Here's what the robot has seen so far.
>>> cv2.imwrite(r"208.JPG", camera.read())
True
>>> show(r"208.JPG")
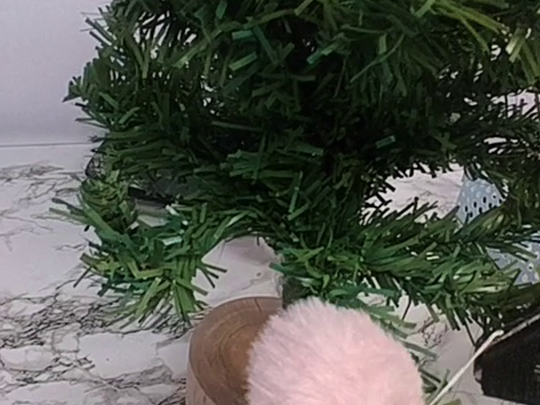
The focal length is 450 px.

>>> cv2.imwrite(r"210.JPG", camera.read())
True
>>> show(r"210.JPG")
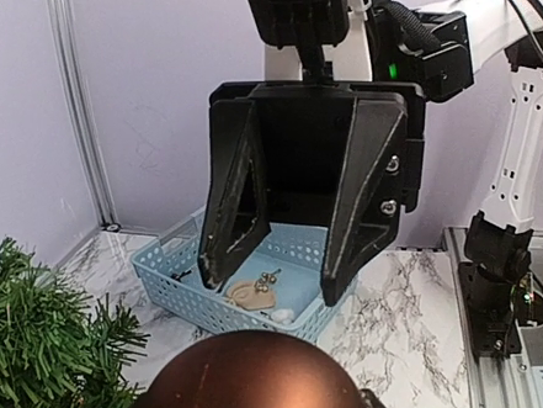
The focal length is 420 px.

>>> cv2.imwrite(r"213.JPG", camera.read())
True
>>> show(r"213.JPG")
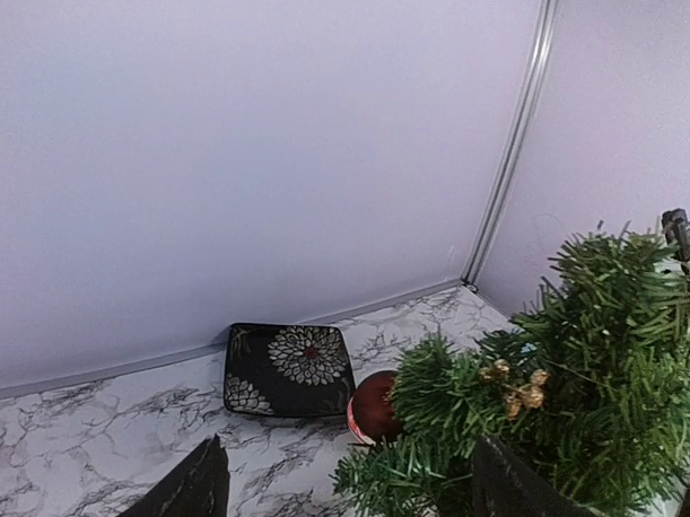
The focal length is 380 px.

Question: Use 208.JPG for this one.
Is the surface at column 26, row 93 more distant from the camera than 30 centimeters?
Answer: yes

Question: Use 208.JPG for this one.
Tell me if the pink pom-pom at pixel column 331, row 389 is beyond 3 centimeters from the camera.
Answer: yes

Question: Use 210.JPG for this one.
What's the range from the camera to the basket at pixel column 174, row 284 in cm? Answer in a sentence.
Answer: The basket at pixel column 174, row 284 sits about 55.1 centimeters away.

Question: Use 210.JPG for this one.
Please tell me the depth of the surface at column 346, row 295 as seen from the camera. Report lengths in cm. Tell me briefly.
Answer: Around 59.4 centimeters.

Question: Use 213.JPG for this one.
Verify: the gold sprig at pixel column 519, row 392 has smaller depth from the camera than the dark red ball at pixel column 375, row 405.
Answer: yes

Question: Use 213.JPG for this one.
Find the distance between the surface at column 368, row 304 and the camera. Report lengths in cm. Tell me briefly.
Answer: 78.8 centimeters.

